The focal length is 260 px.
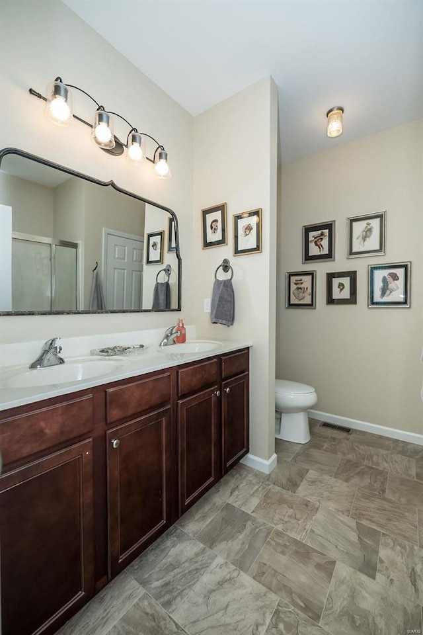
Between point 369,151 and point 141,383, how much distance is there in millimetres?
2871

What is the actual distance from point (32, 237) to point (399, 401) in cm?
302

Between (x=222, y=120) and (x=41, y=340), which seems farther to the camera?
(x=222, y=120)

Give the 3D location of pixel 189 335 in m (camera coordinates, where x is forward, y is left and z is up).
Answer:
(2.21, 0.19, -0.15)

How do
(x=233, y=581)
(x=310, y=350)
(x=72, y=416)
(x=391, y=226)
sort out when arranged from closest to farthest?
(x=72, y=416) → (x=233, y=581) → (x=391, y=226) → (x=310, y=350)

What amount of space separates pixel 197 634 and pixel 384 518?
1151mm

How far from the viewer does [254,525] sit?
1427 mm

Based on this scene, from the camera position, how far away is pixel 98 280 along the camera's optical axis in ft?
5.16

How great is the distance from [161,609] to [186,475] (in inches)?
18.9

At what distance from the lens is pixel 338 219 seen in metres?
2.61

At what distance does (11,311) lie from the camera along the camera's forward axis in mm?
1231

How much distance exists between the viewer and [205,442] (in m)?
1.52

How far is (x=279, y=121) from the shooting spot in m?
2.31

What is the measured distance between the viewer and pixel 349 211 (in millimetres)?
2551

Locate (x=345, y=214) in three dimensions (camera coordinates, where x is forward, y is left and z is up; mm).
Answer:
(2574, -1311, 1007)

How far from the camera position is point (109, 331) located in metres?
1.64

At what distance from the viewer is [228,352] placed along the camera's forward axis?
168cm

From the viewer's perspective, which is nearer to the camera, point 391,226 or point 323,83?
point 323,83

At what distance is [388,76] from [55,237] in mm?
2470

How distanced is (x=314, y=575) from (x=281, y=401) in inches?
45.5

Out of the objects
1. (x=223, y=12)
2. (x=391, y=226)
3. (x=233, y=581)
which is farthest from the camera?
(x=391, y=226)

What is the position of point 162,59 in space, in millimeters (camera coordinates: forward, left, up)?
(1747, 327, 1716)

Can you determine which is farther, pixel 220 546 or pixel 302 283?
pixel 302 283
